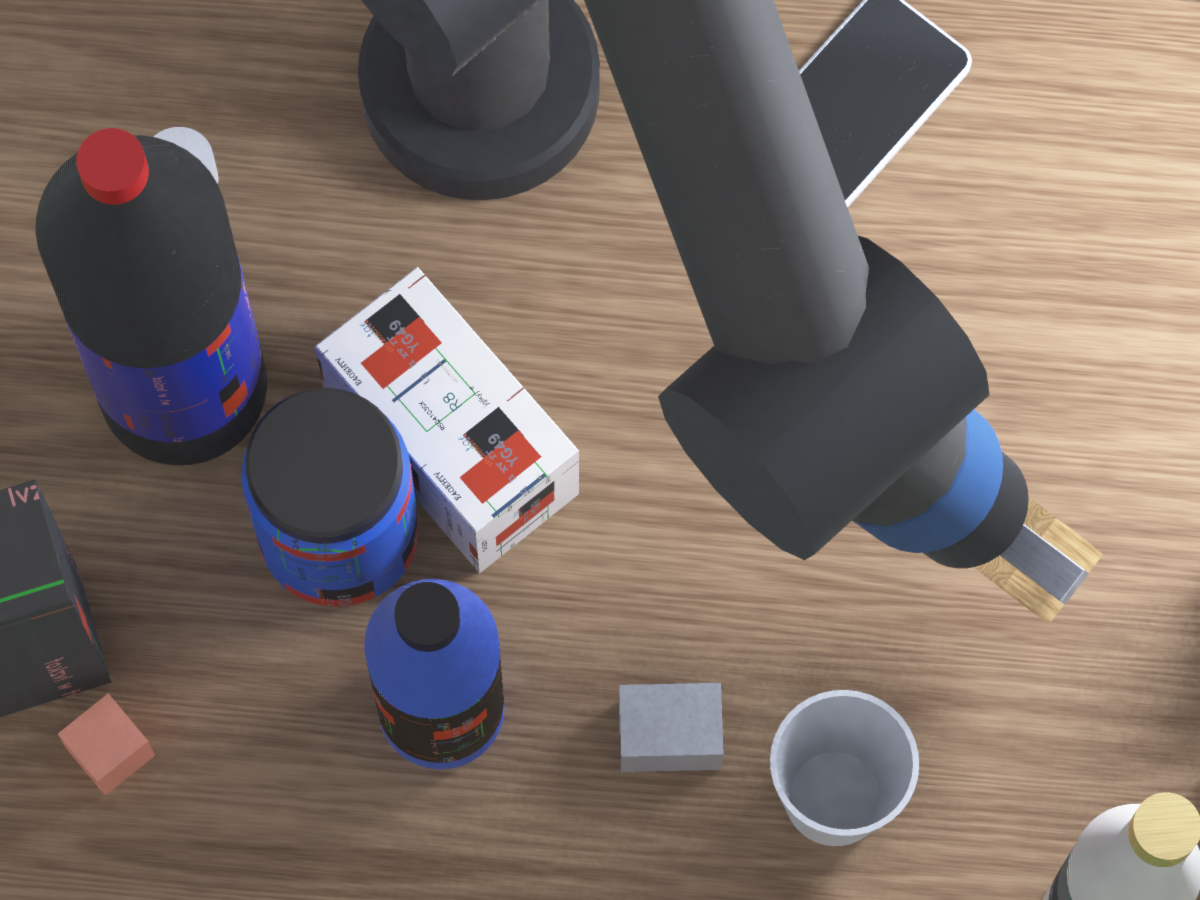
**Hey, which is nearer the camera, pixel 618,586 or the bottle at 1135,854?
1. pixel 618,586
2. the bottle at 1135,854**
2

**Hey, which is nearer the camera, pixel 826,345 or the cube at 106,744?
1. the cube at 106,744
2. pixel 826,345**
2

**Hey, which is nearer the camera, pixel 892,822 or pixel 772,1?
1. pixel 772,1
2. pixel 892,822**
1

